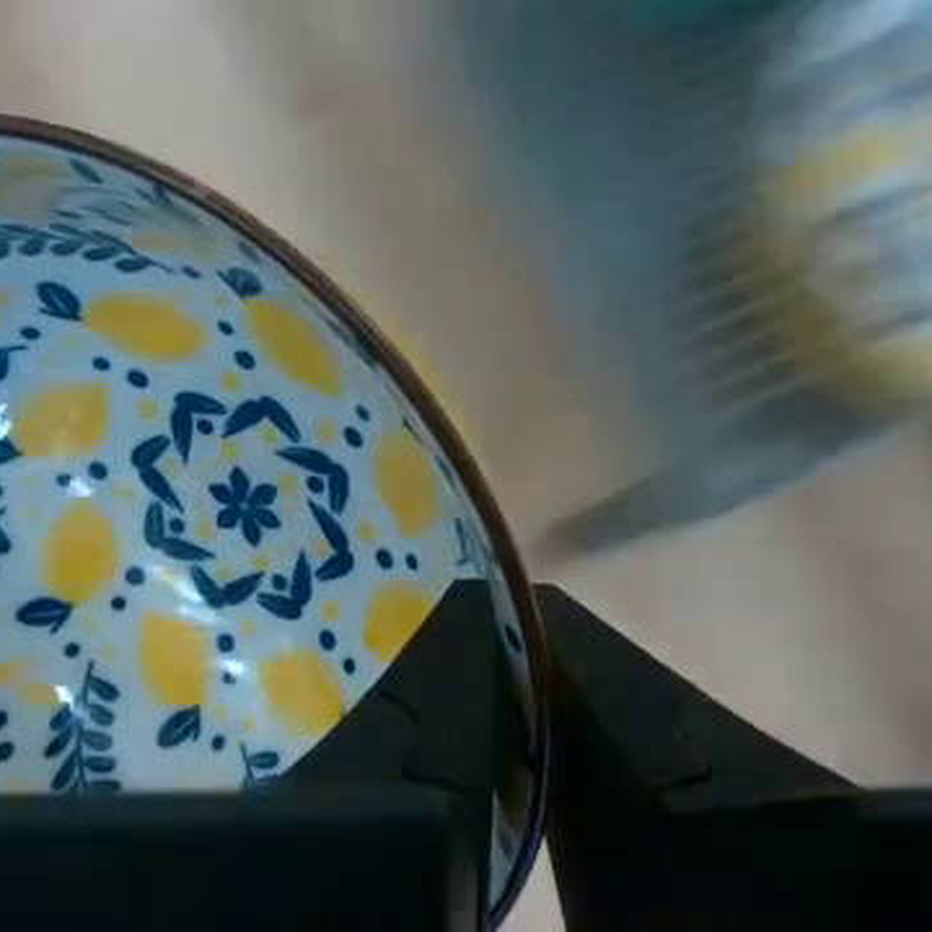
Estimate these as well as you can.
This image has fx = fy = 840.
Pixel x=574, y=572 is 0.0cm above the work surface.
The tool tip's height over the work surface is 22.9cm.
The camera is 33.7cm above the work surface.
